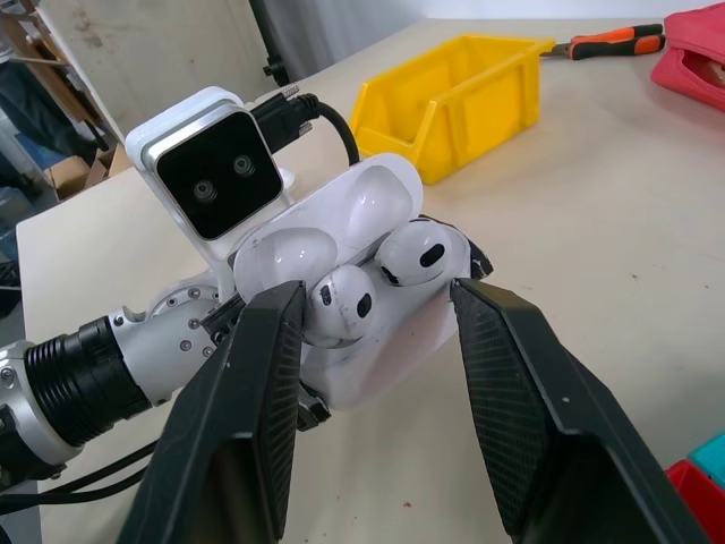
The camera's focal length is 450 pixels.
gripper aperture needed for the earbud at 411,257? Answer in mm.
Close to 18 mm.
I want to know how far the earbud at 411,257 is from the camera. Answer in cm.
The earbud at 411,257 sits about 10.8 cm away.
